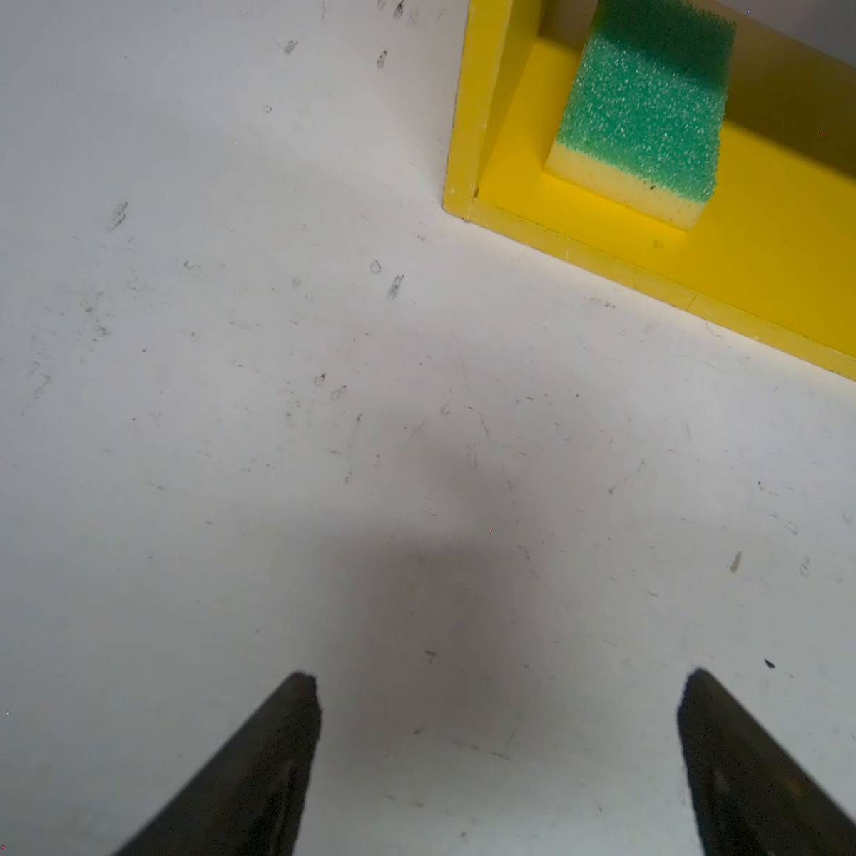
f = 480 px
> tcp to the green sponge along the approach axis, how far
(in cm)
The green sponge lies ahead of the gripper tips, along the gripper axis, by 17.0 centimetres.
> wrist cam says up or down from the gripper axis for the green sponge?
From the wrist cam's viewpoint, getting the tool on the green sponge means going up.
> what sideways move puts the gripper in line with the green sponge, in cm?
Measured left/right from the fingertips, the green sponge sits 6.3 centimetres to the right.
